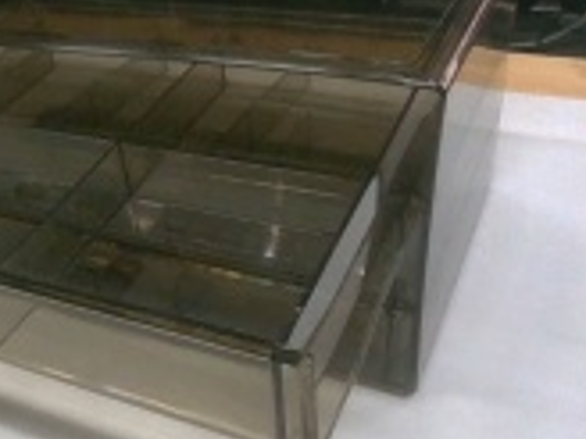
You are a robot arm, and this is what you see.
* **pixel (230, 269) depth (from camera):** 242mm
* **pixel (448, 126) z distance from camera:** 200mm
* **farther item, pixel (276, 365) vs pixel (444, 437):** pixel (444, 437)
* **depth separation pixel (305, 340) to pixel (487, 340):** 129mm
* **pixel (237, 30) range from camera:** 334mm
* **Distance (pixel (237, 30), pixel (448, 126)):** 158mm
